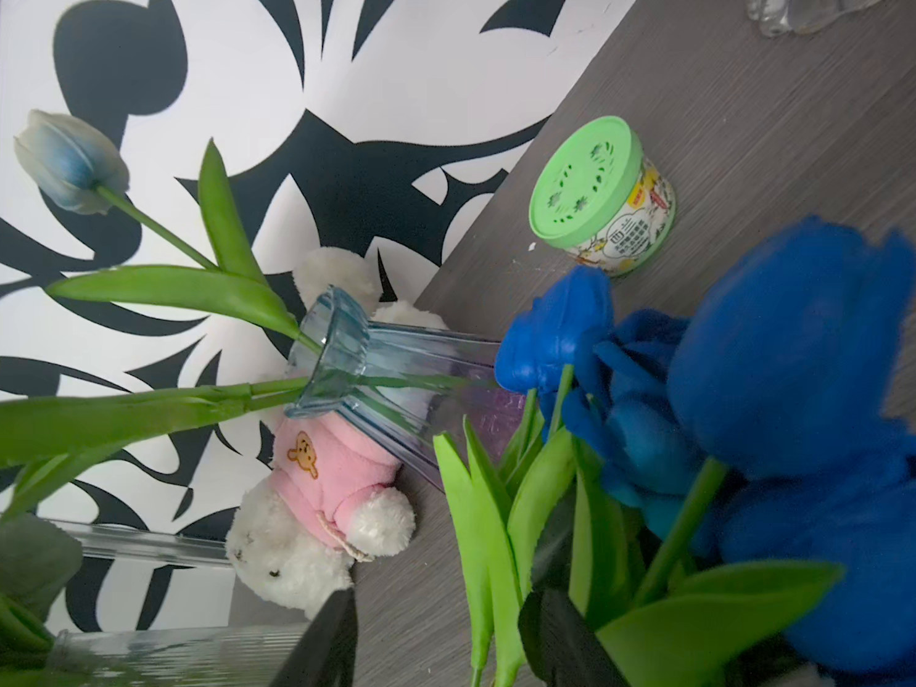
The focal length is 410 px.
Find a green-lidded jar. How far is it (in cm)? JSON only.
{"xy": [604, 201], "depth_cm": 20.6}
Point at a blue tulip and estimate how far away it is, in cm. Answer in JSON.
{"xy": [69, 158], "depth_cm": 18.6}
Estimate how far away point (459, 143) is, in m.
0.394
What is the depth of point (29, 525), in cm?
32.8
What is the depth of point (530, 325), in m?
0.182
